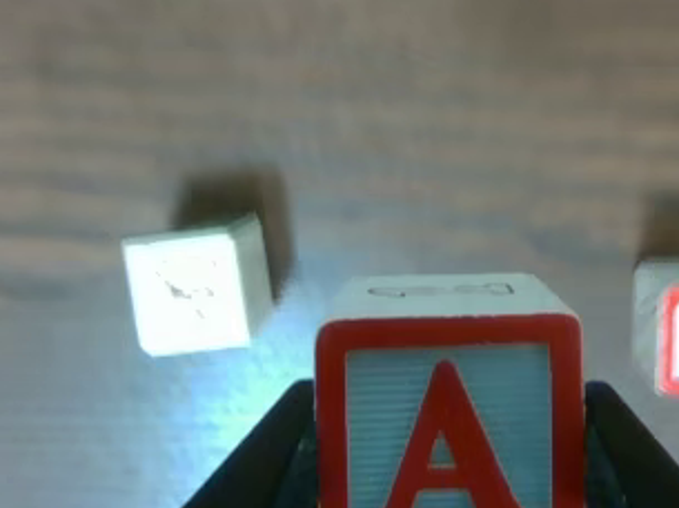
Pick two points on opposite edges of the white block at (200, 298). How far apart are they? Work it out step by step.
Real span ≈ 3.3 cm
Endpoints: (189, 231), (209, 350)
Span in pixels = √((209 - 189)² + (350 - 231)²) = 121 px
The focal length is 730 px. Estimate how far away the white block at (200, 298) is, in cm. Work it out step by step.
Distance = focal length · real span / span in pixels = 730 · 3.3 / 121 = 19.9 cm
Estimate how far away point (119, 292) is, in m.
0.225
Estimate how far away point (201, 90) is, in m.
0.220
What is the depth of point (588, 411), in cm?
8.3
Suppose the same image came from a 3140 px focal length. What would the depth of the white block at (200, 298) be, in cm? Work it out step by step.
Distance = focal length · real span / span in pixels = 3140 · 3.3 / 121 = 85.6 cm
